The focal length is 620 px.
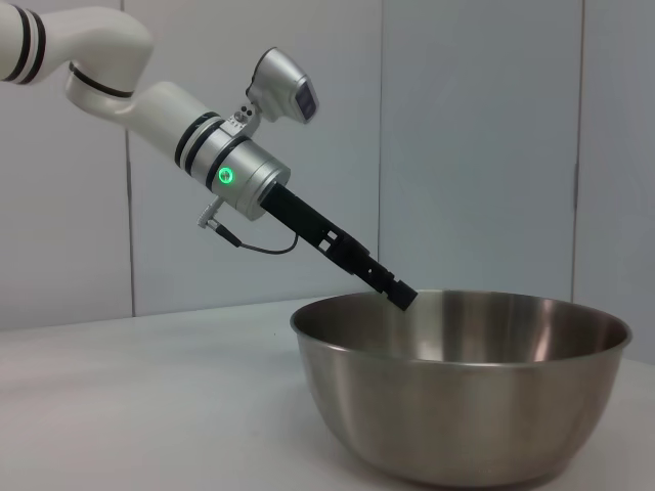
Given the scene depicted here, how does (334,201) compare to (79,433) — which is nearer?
(79,433)

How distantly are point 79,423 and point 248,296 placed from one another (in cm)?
44.8

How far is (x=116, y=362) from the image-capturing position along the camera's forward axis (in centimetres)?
63.8

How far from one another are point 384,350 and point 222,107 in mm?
504

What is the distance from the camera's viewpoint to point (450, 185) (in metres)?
0.870

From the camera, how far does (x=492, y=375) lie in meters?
0.320

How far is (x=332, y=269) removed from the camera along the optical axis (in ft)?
3.260

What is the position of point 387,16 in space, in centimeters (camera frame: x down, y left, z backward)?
(-36.2, -8.3, -98.0)

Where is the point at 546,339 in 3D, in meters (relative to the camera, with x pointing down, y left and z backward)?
(0.067, -0.155, -0.456)

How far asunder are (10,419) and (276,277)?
1.610ft

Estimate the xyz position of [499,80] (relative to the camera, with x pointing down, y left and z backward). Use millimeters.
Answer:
(-208, -206, -776)

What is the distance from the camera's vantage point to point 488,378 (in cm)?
32.0

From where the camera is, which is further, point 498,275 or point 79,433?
point 498,275

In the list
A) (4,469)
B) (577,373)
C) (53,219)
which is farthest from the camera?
(53,219)

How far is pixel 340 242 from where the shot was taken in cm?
50.1

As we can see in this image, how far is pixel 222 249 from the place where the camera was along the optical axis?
35.26 inches

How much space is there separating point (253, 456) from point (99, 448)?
11.0 cm

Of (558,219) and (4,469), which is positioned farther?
(558,219)

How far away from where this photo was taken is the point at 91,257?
808 mm

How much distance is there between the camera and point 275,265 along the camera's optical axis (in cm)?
94.2

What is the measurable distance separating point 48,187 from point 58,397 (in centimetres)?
33.2

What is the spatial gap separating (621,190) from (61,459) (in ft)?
1.843

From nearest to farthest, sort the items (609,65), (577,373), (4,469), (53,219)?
(577,373) → (4,469) → (609,65) → (53,219)
